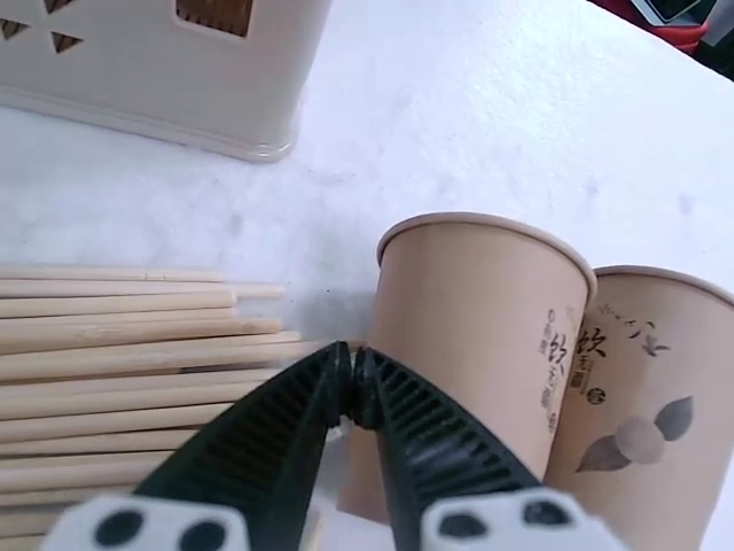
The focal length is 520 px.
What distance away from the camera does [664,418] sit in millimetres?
155

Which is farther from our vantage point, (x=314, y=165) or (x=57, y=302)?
(x=314, y=165)

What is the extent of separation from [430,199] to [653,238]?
5.26 inches

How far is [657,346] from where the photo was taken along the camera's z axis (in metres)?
0.16

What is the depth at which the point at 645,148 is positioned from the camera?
0.32 m

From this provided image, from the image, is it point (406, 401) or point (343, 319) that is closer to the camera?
point (406, 401)

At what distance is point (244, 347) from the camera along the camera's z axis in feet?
0.57

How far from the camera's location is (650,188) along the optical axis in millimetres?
301

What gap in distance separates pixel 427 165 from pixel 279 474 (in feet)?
0.61

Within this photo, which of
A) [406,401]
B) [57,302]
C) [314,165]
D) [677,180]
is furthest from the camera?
[677,180]

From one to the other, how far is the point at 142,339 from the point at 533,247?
0.408 ft

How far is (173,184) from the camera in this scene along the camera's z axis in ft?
0.65

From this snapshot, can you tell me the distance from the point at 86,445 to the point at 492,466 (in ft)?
0.39

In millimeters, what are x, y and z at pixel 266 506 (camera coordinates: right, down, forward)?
(-17, 36, 81)

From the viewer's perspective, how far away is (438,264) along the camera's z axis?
0.15 meters

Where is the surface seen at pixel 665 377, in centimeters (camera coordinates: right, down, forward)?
(8.9, 3.1, 16.0)

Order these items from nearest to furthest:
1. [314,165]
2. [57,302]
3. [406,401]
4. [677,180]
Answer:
[406,401]
[57,302]
[314,165]
[677,180]

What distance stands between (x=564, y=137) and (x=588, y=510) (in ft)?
0.69

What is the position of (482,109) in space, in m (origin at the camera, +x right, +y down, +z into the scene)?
(0.057, -0.090, 0.279)

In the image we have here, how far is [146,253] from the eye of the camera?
7.19 inches

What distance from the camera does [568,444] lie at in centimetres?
15.9

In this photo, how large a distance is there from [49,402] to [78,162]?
8.8 cm

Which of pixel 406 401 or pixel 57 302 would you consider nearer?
pixel 406 401
